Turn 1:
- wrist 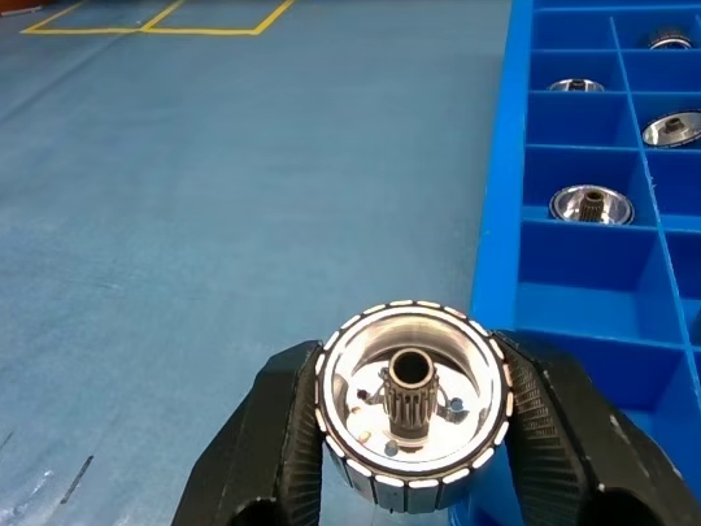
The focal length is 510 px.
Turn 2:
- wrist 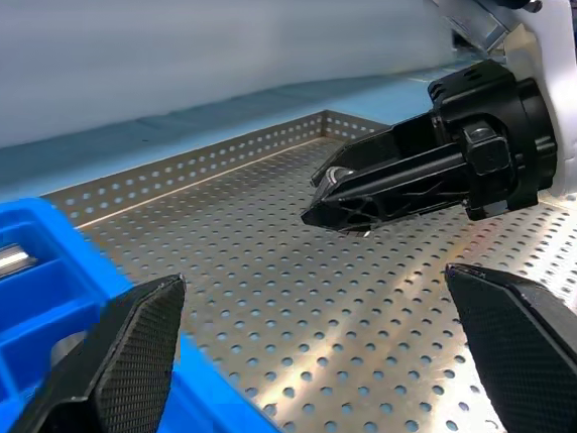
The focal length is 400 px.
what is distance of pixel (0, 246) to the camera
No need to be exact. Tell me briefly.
Somewhere near 269 millimetres.
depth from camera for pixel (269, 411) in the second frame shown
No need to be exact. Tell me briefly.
I'd say 220 millimetres.
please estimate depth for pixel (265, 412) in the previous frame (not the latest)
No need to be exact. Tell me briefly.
It's about 71 millimetres away.
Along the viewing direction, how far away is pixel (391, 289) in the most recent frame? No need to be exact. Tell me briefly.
It's 312 millimetres away.
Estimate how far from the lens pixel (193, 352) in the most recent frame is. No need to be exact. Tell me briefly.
167 millimetres, roughly.
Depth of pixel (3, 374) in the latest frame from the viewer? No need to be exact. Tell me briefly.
Depth: 187 millimetres.
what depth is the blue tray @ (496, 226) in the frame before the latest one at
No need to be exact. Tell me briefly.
Around 155 millimetres.
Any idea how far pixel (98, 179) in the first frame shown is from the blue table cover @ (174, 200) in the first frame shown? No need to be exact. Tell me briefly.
Straight line: 62 millimetres.
